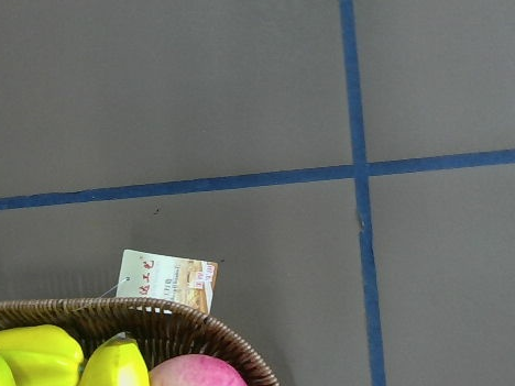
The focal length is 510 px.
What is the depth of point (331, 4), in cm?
38.8
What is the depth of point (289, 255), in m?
0.387
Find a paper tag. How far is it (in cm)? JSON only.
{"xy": [183, 280], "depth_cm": 38.3}
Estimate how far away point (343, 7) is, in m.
0.387
